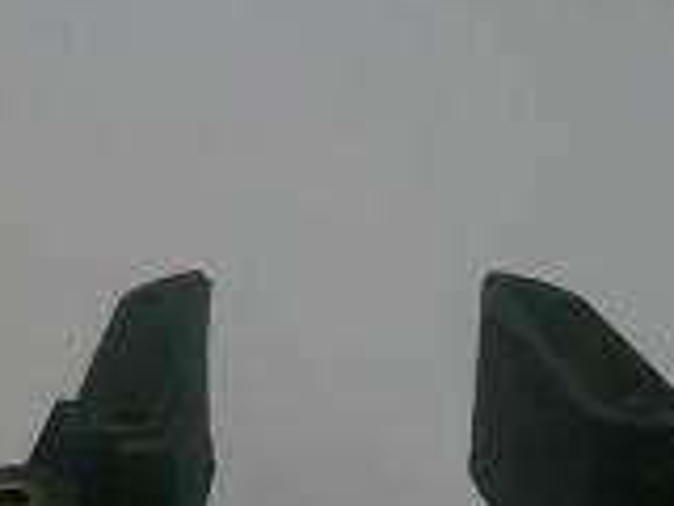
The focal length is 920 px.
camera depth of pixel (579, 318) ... 9 cm
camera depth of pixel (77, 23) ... 38 cm
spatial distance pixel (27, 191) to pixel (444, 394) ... 15 cm
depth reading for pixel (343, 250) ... 30 cm
